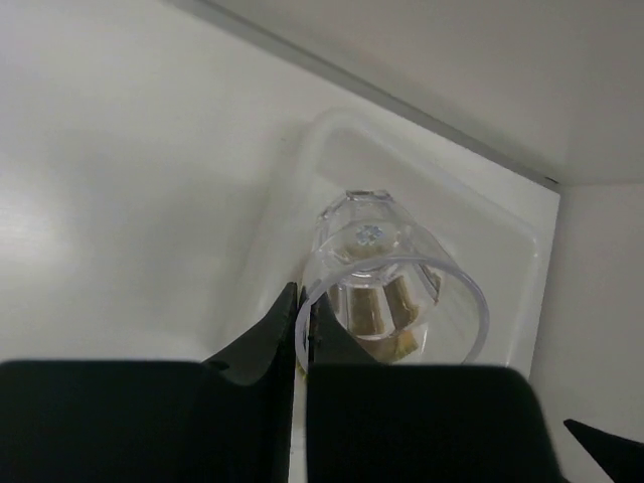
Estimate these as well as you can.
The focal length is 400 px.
Measured from the camera, the point at 587,363 sits behind the point at 17,273 by 39.4 cm.
The point at 98,282 is at a depth of 36.1 cm.
Looking through the camera, the point at 16,419 is about 3.1 cm away.
The point at 116,33 lies at roughly 35.4 cm from the camera.
The depth of the point at 412,71 is 45.9 cm.
The distance from the camera to the point at 173,307 is 39.9 cm.
